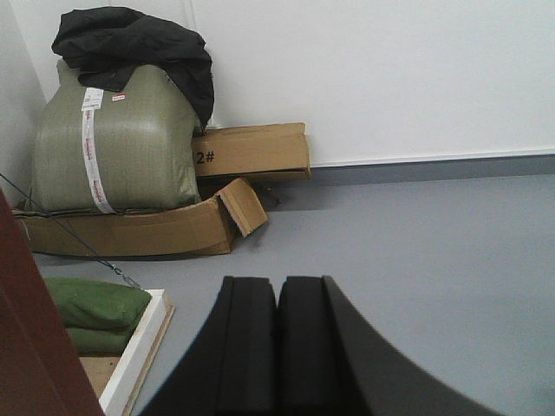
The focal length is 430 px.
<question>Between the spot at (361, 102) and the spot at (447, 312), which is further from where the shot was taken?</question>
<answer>the spot at (361, 102)</answer>
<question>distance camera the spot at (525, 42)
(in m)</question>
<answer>The depth is 1.76 m.</answer>
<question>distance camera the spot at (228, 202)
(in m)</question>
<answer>Close to 1.66 m.</answer>
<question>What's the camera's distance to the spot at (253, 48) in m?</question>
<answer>Roughly 1.89 m from the viewpoint.</answer>
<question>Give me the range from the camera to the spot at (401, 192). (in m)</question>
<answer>It's 2.03 m away.</answer>
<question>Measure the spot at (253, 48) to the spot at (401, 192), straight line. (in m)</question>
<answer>~0.95 m</answer>
